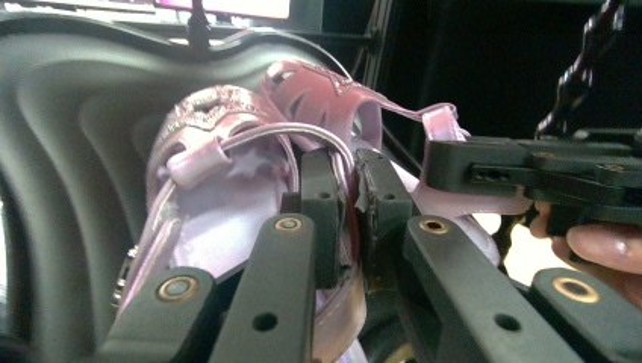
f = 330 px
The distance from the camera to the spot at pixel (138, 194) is 168 mm.
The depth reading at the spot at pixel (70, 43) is 206 mm.
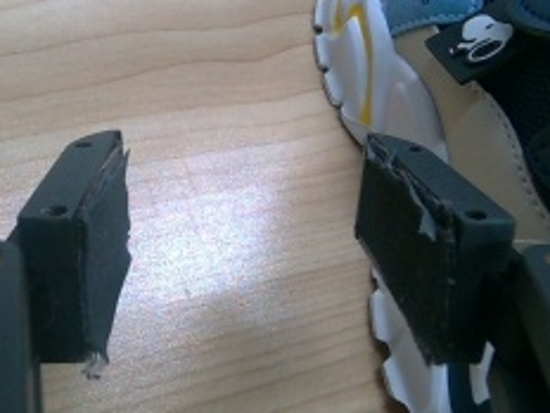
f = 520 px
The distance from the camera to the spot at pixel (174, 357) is 114 mm.
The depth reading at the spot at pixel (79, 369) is 104 mm.
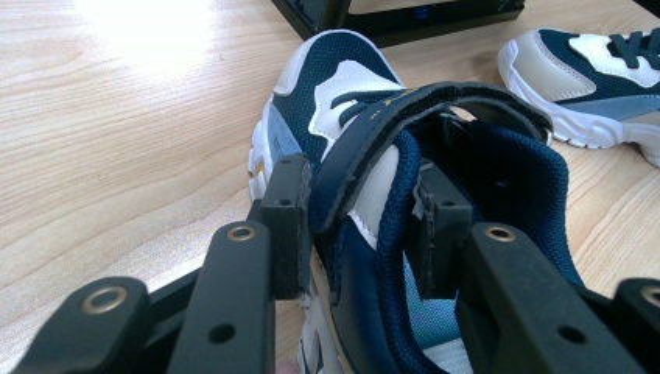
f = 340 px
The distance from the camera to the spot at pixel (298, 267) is 81 mm.
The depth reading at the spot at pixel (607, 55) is 240 mm.
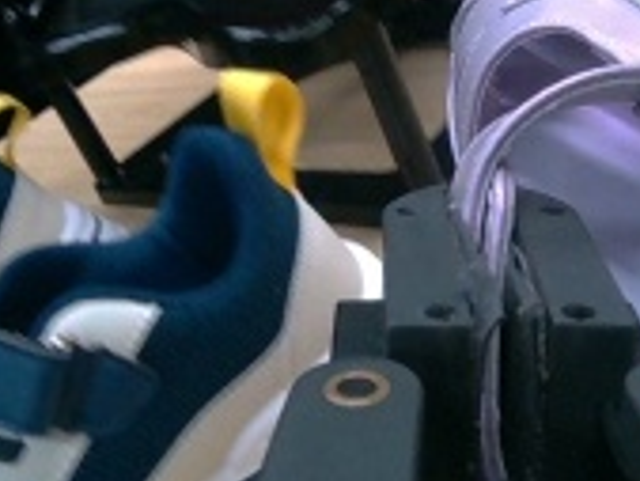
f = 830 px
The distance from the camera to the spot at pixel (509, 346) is 84 mm.
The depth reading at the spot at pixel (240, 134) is 244 mm.
